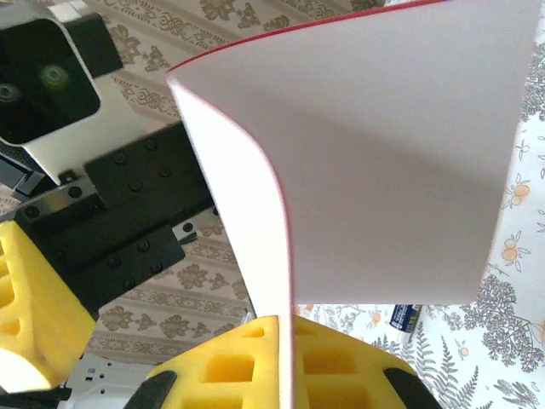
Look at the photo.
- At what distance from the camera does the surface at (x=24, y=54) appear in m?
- 0.122 meters.
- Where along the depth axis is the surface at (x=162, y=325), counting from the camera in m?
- 0.800 meters.
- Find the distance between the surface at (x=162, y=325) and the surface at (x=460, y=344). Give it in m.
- 0.677 meters.
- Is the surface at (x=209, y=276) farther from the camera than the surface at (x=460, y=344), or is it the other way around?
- The surface at (x=209, y=276).
